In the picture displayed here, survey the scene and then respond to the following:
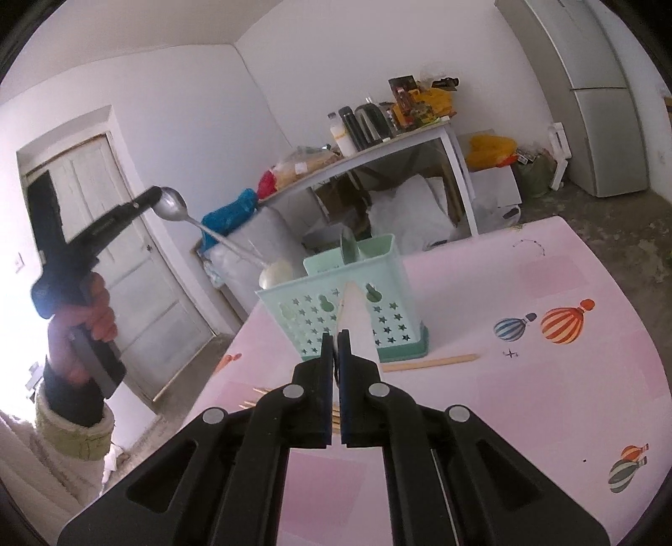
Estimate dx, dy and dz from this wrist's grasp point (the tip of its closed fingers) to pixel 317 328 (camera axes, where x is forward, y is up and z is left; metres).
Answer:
(0.196, -0.028, 0.020)

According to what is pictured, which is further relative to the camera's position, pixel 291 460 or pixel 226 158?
pixel 226 158

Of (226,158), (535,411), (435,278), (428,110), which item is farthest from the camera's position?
(226,158)

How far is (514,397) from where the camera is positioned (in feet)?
0.60

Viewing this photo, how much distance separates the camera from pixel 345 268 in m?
0.27

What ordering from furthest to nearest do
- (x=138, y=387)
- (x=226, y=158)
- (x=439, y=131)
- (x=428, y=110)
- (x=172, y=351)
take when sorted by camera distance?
(x=226, y=158), (x=172, y=351), (x=138, y=387), (x=428, y=110), (x=439, y=131)

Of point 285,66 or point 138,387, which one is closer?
point 138,387

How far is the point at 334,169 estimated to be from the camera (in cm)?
108.5

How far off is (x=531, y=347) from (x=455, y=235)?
1.33 meters

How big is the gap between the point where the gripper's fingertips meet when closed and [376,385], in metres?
0.05

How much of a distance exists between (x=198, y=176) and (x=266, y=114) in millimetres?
1203

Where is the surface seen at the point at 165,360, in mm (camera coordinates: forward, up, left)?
(1565, -621, 1243)

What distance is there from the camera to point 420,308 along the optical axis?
0.38 m

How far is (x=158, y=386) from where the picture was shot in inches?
57.63

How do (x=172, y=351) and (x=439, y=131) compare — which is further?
(x=172, y=351)

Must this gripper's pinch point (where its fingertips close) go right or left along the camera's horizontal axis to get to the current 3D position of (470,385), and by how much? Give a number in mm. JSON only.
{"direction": "right", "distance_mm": 142}

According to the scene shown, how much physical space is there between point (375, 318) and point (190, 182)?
189.1 cm

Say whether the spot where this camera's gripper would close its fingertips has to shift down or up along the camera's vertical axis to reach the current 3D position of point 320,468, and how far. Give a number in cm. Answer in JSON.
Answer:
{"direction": "down", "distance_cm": 16.0}

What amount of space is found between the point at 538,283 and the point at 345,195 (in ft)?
6.17

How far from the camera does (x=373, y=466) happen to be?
0.20 m

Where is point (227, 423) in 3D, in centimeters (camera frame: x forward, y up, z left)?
(6.5, -4.4, 3.2)

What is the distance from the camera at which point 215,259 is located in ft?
3.96

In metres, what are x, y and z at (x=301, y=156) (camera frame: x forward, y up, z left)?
(1.214, 0.619, 0.159)

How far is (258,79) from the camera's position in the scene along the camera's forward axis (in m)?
2.17

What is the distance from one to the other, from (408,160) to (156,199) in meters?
1.94

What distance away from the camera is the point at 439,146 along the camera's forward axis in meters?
1.47

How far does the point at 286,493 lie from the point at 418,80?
7.448 ft
